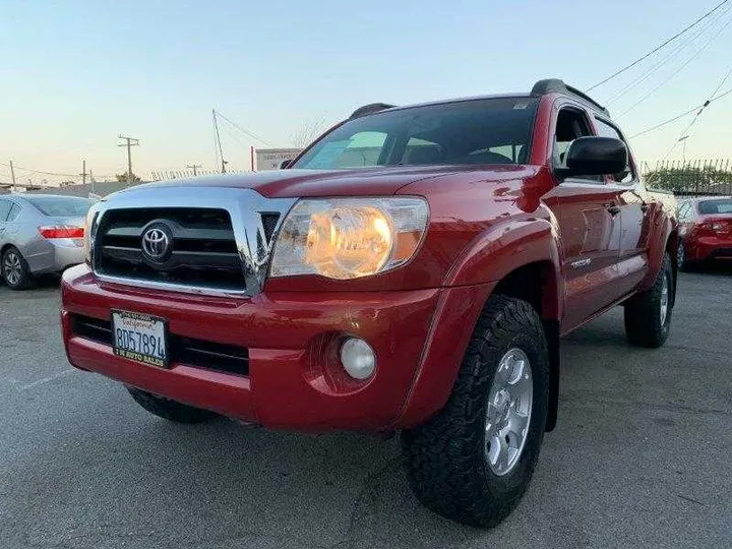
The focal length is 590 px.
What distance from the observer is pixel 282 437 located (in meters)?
2.97

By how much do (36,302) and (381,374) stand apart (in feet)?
21.8

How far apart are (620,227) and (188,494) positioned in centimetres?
288

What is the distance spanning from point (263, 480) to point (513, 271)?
1387mm

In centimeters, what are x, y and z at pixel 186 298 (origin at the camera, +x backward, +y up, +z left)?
(-199, -8, 61)

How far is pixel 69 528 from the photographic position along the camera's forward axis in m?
2.20

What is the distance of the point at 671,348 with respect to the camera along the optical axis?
482 cm

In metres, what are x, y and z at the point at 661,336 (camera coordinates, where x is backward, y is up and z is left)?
(-4.73, -0.49, -2.37)

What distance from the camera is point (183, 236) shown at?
2035 millimetres

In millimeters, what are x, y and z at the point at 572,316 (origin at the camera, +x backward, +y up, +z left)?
(-3004, -215, -1056)

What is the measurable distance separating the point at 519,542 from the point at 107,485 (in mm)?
1708

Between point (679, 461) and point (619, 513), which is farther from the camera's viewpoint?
point (679, 461)

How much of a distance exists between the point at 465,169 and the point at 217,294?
1066 mm

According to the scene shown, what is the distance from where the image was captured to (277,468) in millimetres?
2658

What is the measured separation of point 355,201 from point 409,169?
0.54 m

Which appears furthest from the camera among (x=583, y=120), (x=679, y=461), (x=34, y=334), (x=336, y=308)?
(x=34, y=334)

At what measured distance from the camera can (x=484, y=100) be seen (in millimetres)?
3303

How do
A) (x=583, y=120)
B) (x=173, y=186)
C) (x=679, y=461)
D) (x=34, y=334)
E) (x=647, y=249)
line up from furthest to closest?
(x=34, y=334) > (x=647, y=249) > (x=583, y=120) > (x=679, y=461) > (x=173, y=186)

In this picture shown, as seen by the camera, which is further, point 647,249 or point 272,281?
point 647,249

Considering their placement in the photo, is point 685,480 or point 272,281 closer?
point 272,281

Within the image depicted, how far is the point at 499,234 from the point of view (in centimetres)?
208

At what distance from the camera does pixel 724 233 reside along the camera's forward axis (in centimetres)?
961

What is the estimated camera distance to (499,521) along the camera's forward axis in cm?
217
